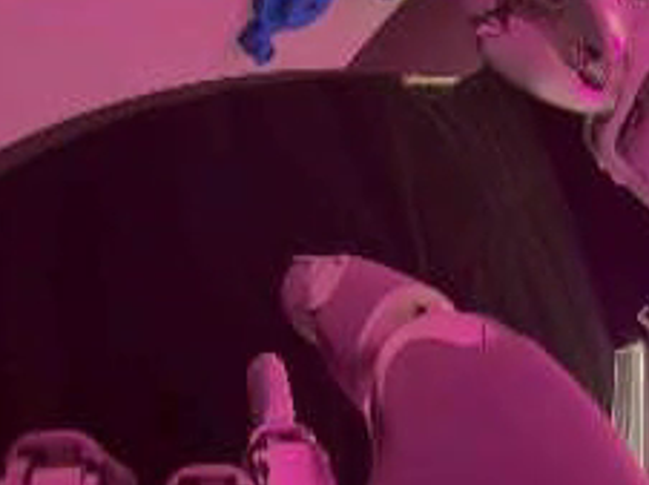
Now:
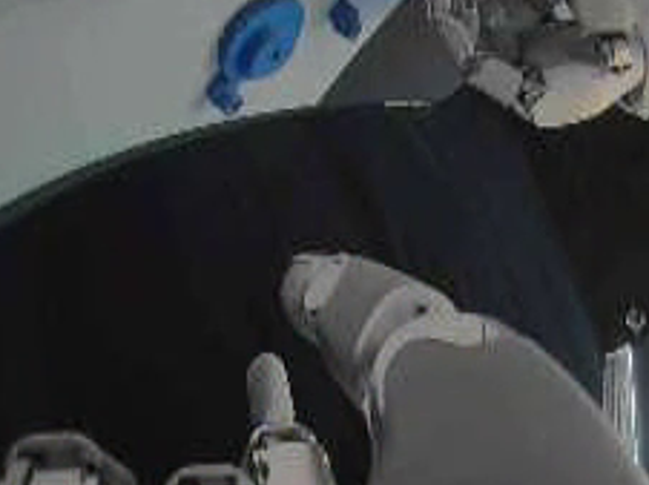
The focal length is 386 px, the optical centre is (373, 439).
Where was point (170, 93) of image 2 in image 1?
[205, 34]
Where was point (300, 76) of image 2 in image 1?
[333, 32]
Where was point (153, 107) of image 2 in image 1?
[187, 48]
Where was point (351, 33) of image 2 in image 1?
out of view
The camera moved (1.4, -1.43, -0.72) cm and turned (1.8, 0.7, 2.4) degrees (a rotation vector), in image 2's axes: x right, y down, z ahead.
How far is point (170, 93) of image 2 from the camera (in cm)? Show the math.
Match in image 1: (205, 34)
Lens distortion: too large to triangulate
Estimated depth ~ 18.7 cm
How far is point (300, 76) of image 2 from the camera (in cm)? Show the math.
Match in image 1: (333, 32)
Lens distortion: too large to triangulate
Estimated depth ~ 27.9 cm
